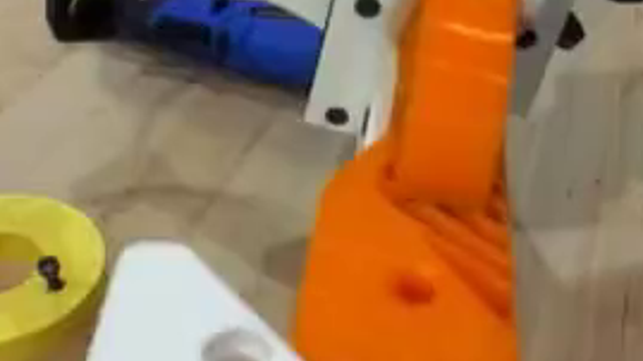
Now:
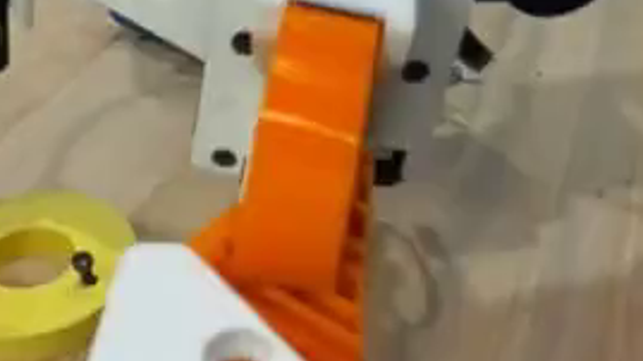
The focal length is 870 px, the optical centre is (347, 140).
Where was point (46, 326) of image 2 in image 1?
[11, 333]
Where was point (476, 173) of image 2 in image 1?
hidden
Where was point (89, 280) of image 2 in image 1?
[55, 286]
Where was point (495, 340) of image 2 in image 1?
hidden
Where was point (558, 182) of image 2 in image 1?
[528, 183]
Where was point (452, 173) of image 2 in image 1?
hidden
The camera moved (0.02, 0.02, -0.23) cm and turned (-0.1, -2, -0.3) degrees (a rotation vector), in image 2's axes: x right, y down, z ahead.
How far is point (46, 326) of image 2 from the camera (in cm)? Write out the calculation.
Match in image 1: (11, 333)
Lens distortion: small
With the camera's turn undone = (11, 333) rotated by (0.1, 2, 0.3) degrees = (45, 327)
Disparity in x = 45 - 46 = -1 px, too small to triangulate
Depth: about 34.1 cm
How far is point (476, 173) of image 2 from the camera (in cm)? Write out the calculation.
Match in image 1: hidden, so can't triangulate
Depth: about 46.8 cm
